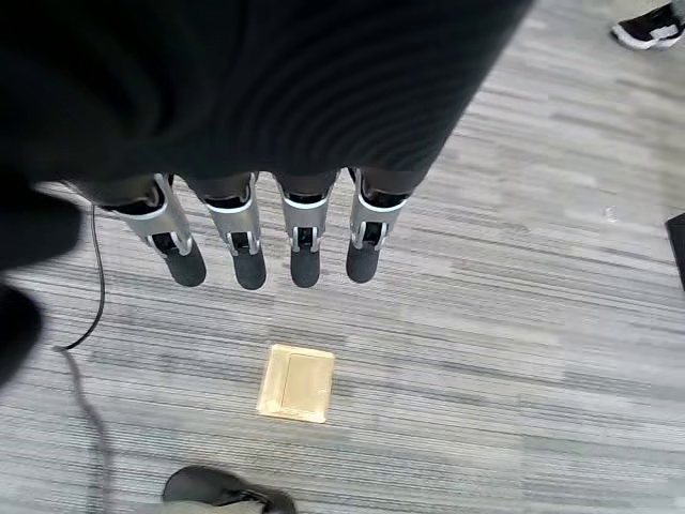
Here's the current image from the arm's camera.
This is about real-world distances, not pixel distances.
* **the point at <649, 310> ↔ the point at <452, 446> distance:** 54 centimeters
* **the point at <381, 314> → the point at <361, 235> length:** 53 centimeters
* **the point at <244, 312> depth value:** 62 centimeters
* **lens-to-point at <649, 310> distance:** 72 centimeters
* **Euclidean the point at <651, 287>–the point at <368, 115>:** 99 centimeters
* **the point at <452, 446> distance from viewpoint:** 59 centimeters
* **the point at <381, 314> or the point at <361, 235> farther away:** The point at <381, 314>
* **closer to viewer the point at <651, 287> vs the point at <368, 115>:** The point at <368, 115>
